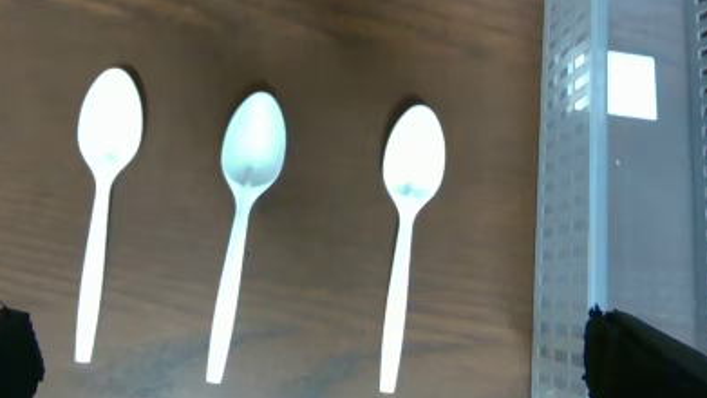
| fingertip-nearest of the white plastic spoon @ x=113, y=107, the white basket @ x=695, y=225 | white plastic spoon |
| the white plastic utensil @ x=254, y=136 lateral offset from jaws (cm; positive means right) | -3.0 |
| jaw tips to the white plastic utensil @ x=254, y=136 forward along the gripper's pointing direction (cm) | 24.3 |
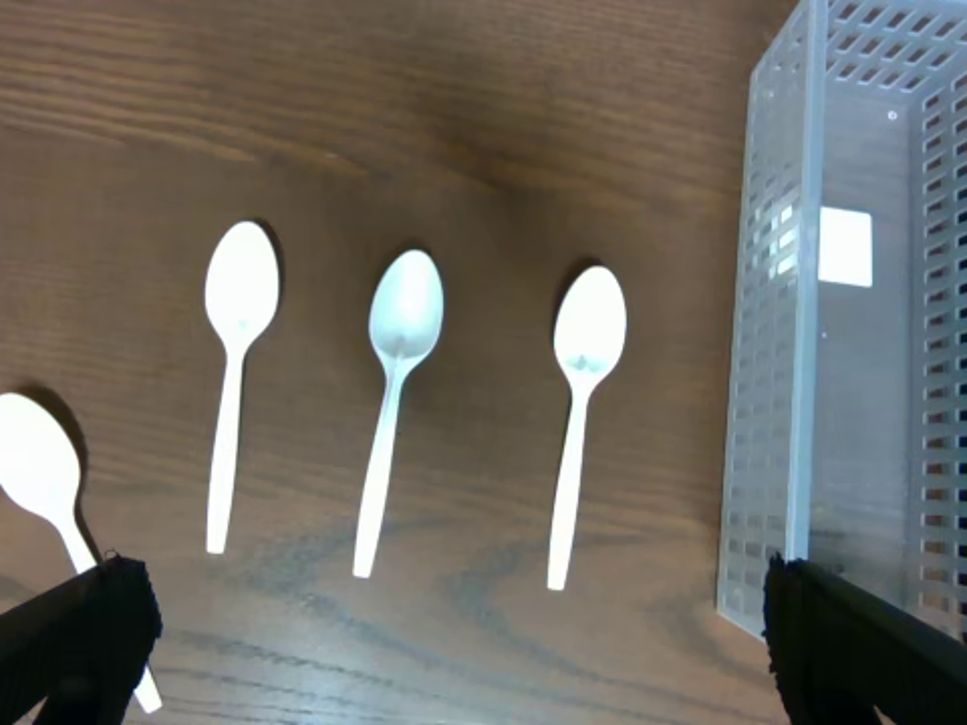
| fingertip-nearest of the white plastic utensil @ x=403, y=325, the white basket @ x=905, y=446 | white plastic utensil |
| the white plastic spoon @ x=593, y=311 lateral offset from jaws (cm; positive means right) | 7.5 |
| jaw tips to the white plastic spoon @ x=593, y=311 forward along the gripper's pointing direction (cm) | 25.3 |
